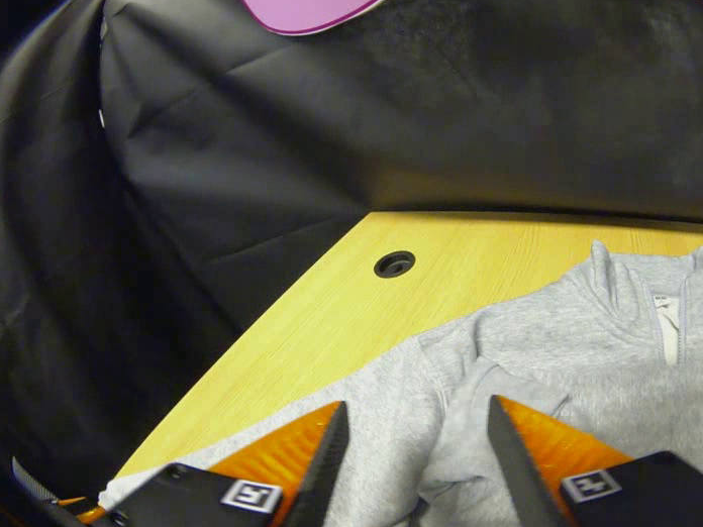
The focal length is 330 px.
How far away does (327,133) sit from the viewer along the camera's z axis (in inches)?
13.16

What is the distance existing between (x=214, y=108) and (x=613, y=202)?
48.6 cm

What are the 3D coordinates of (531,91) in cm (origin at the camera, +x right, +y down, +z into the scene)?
(15.5, -18.4, 22.3)

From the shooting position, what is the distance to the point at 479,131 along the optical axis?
0.888 feet

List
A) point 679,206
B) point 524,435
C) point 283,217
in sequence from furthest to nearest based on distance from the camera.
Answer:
point 283,217
point 679,206
point 524,435

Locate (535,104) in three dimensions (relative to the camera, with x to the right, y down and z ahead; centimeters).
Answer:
(16.2, -17.2, 23.0)

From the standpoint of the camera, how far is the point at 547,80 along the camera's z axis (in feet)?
0.69

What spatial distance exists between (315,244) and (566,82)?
39.7cm

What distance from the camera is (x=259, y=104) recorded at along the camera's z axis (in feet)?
1.06

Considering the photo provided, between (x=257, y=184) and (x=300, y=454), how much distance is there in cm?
39.1

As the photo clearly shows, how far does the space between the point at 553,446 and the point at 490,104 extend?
0.30 meters

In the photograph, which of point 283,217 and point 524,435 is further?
point 283,217

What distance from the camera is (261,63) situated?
28.3 centimetres

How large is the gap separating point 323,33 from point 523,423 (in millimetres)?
368

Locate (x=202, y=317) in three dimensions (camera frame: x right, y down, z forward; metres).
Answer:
(-0.331, 0.129, 0.649)

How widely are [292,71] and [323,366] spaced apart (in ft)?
1.10

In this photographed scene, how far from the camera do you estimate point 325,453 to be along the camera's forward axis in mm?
85

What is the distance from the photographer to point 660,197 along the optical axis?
22.5 centimetres

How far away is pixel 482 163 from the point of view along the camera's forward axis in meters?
0.29

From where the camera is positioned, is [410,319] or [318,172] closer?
[410,319]

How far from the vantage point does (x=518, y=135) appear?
0.847ft

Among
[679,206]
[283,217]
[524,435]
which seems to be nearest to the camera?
[524,435]
